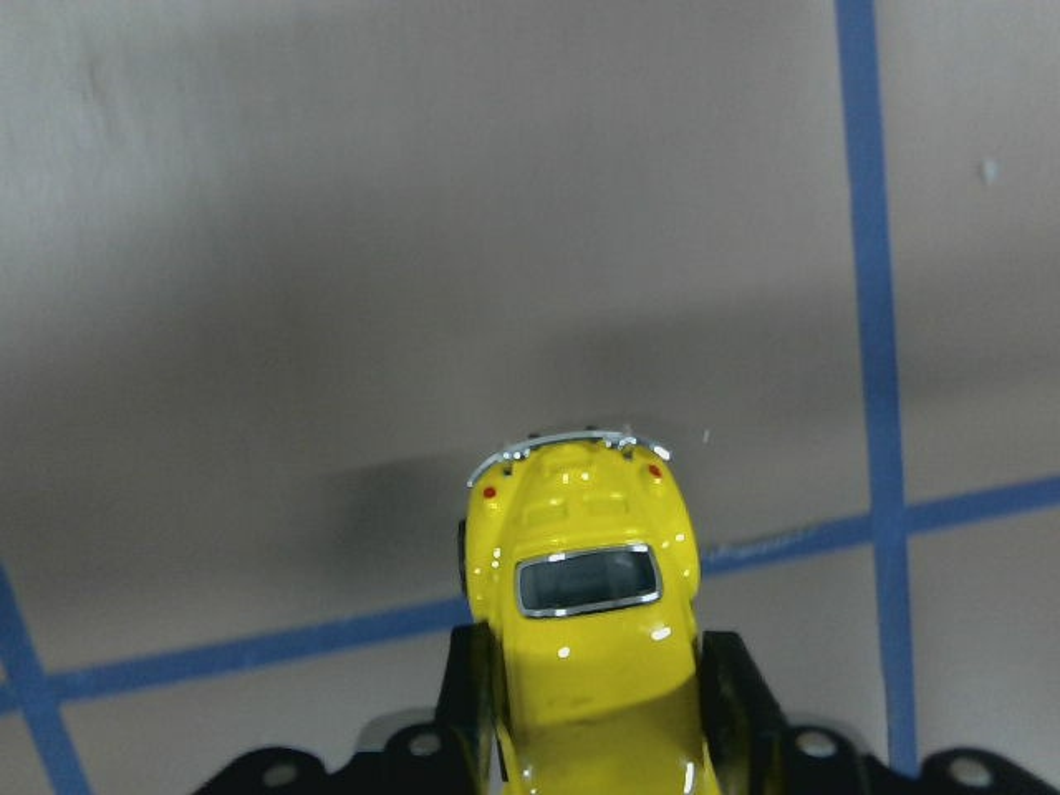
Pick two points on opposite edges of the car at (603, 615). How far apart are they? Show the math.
Actual size ≈ 3.7 cm
Endpoints: (488, 625), (691, 609)
Apparent size = √((691 − 488)² + (625 − 609)²) = 204 px
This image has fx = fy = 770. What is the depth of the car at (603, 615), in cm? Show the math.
Depth = focal length × actual size / apparent size = 770 × 3.7 / 204 = 14.0 cm
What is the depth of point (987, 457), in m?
0.218
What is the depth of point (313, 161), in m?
0.182
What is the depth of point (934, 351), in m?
0.208
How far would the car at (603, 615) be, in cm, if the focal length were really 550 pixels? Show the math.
Depth = focal length × actual size / apparent size = 550 × 3.7 / 204 = 10.0 cm
